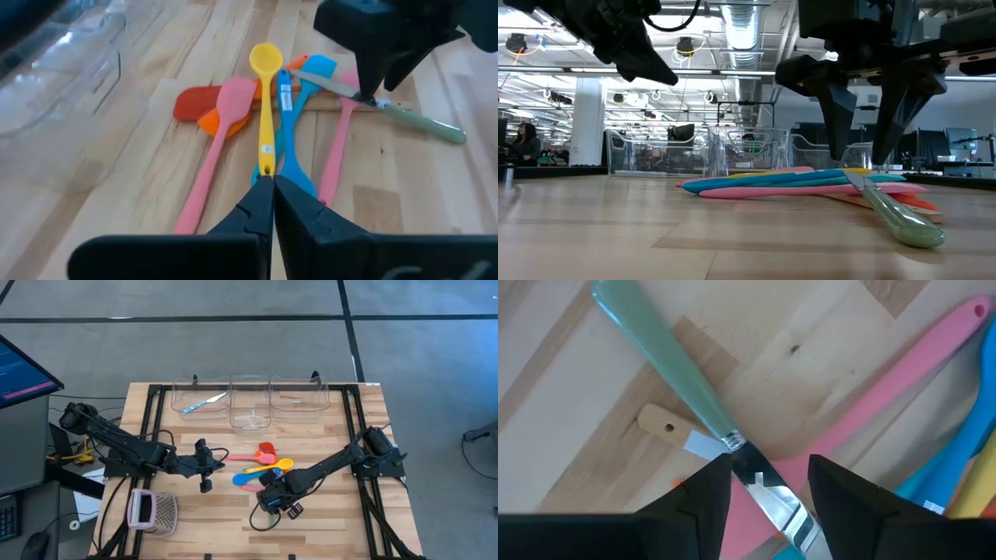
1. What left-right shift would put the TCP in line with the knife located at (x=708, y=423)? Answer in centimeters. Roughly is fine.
Approximately 3 cm left.
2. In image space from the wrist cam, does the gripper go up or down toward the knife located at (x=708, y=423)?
The gripper should go up.
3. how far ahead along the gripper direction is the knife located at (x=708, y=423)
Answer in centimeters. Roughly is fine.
It's 2 cm.
